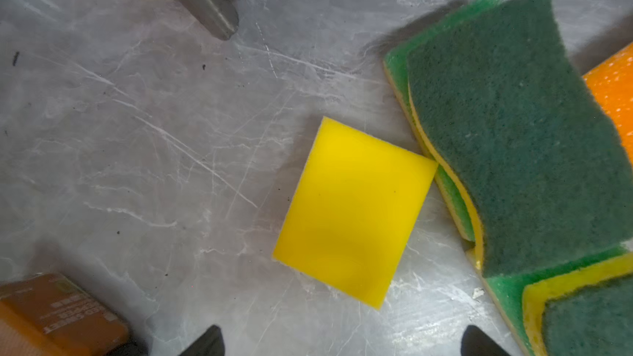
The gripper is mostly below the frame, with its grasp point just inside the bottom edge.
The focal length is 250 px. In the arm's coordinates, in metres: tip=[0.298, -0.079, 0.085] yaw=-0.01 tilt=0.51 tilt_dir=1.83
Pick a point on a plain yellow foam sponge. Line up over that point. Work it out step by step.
Plain yellow foam sponge: pixel (365, 182)
Where the gripper would land: (354, 294)
Gap right in the picture ≈ 0.007 m
Gap up in the picture ≈ 0.062 m
Picture right, in the arm's axes = (cos(yaw), sin(yaw)) = (cos(-0.01), sin(-0.01)) = (1.000, -0.010)
Picture up, in the arm's axes = (-sin(yaw), cos(yaw)) = (0.010, 1.000)
Move = gap right × picture right + gap up × picture up = 0.007 × (1.000, -0.010) + 0.062 × (0.010, 1.000) = (0.008, 0.062) m
Target = tip + move = (0.298, -0.079) + (0.008, 0.062) = (0.306, -0.017) m
Distance to move = √(0.008² + 0.062²) = 0.063 m
Lined up before the move (within 0.02 m)? 0.063 ≥ 0.02, so no
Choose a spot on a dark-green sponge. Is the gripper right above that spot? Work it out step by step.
Dark-green sponge: pixel (515, 122)
Where the gripper would land: (354, 294)
Gap right in the picture ≈ 0.076 m
Gap up in the picture ≈ 0.084 m
Picture right, in the arm's axes = (cos(yaw), sin(yaw)) = (cos(-0.01), sin(-0.01)) = (1.000, -0.010)
Picture up, in the arm's axes = (-sin(yaw), cos(yaw)) = (0.010, 1.000)
Move = gap right × picture right + gap up × picture up = 0.076 × (1.000, -0.010) + 0.084 × (0.010, 1.000) = (0.077, 0.083) m
Target = tip + move = (0.298, -0.079) + (0.077, 0.083) = (0.375, 0.004) m
Distance to move = √(0.077² + 0.083²) = 0.113 m
Lined up (within 0.02 m)? 0.113 ≥ 0.02, so no
